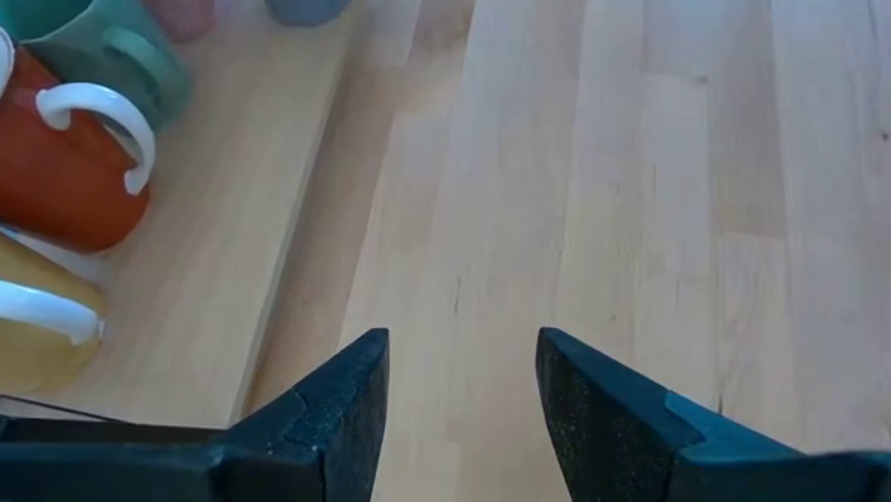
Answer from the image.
For the next grasp on the green mug at (84,26), shift left or shift right? -> Confirmed: left.
How much more forward travel do the fingers need to be level with the green mug at (84,26)? Round it. -> The green mug at (84,26): 20 cm.
